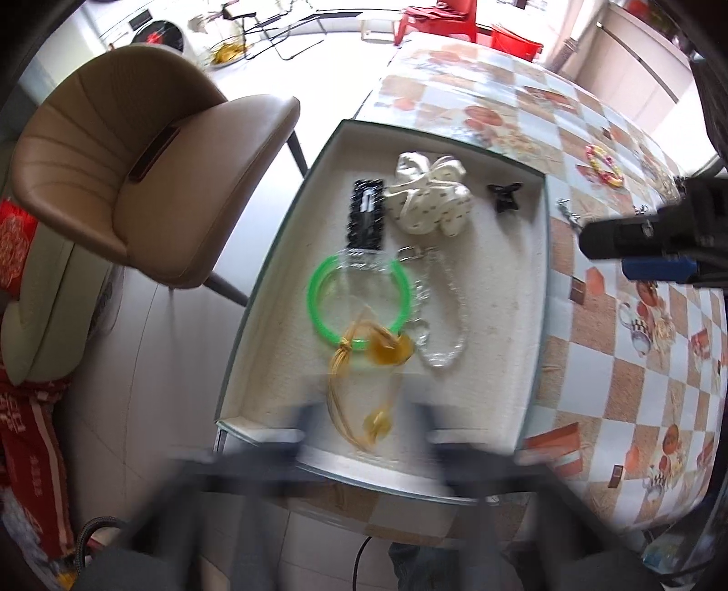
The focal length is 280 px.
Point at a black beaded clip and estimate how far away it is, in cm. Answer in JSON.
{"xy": [366, 214], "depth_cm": 22.6}
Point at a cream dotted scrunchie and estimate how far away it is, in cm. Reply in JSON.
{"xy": [430, 196], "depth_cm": 19.7}
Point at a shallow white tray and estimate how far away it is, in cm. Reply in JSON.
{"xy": [542, 291], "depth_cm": 18.9}
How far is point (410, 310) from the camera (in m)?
0.211
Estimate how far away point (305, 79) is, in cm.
110.9
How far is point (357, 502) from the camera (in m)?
0.180
